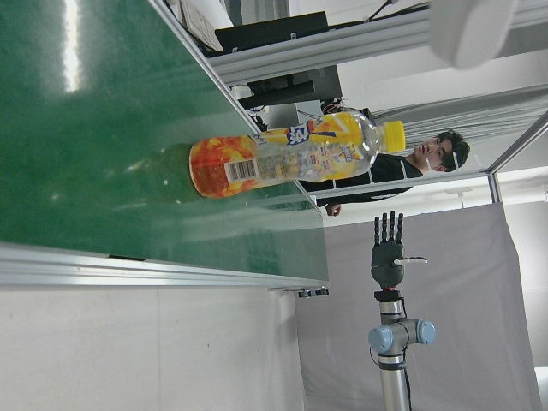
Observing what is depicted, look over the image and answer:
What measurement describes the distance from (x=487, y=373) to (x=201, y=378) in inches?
49.33

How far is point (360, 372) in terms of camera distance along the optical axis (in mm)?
1674

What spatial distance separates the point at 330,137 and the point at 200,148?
13.6 centimetres

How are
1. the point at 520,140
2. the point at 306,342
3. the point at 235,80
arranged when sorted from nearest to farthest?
the point at 235,80
the point at 520,140
the point at 306,342

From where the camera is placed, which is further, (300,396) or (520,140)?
(300,396)

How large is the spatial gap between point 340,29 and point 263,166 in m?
0.407

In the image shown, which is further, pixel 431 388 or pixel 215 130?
pixel 431 388

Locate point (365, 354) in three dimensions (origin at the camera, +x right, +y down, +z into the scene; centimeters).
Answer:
(38.2, 63.4, 168.3)

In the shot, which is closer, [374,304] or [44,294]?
[44,294]

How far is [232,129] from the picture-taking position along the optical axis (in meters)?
0.582

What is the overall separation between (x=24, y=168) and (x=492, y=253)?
5.788ft

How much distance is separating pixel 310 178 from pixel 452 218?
1482 millimetres

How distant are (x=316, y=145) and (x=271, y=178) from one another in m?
0.057

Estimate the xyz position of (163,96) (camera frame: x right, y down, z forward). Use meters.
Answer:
(-0.108, -0.105, 0.379)

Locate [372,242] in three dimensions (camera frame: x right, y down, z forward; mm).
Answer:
(433, 167, 1769)

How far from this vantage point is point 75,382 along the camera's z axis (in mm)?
494

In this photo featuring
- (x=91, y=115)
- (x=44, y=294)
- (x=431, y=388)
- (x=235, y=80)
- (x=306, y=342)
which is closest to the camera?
(x=91, y=115)

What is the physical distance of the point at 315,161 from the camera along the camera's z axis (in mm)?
388

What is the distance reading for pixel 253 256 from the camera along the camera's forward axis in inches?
23.85

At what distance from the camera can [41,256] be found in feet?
0.711

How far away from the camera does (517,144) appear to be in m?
1.358

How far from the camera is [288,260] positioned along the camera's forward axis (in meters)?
0.859

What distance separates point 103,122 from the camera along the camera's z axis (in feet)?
0.923
